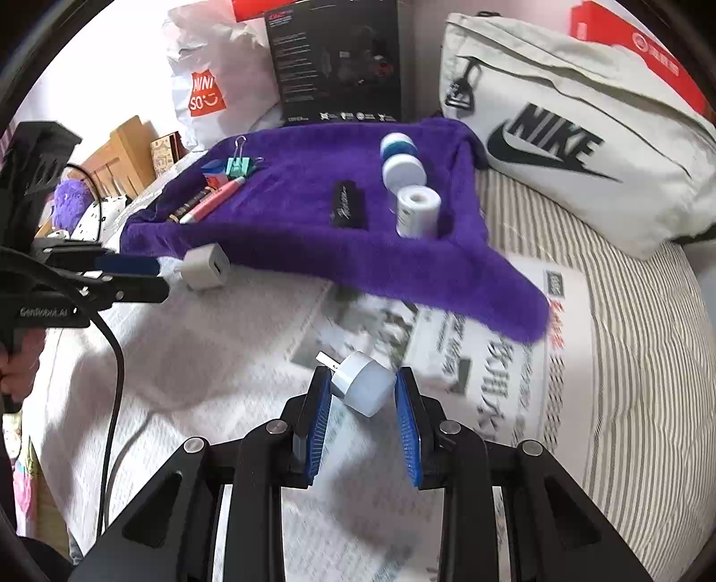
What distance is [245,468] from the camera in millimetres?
58

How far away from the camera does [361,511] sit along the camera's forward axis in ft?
0.321

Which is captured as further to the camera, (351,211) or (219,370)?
(351,211)

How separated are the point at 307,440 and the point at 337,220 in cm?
16.0

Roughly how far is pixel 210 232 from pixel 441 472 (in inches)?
7.97

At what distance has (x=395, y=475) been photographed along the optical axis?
10.8cm

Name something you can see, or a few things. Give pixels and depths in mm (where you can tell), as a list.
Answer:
- Nike bag (573,134)
- black box (335,62)
- round white plug (365,387): 105 mm
- newspaper (469,357): 141 mm
- purple towel (312,242): 160 mm
- Miniso bag (206,94): 287 mm

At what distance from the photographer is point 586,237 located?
19.6 centimetres

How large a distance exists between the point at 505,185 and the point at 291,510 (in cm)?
32.2

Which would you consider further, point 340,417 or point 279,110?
point 279,110

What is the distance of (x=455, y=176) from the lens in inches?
8.28

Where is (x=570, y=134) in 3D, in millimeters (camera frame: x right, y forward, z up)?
(186, 159, 153)

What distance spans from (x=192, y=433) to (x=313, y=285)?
0.402ft

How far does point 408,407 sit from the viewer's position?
88 mm

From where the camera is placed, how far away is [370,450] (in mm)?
117

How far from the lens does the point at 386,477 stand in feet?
0.353

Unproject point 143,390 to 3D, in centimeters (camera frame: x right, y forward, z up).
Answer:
(-15.1, 13.7, -5.9)

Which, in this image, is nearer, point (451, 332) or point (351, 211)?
point (451, 332)
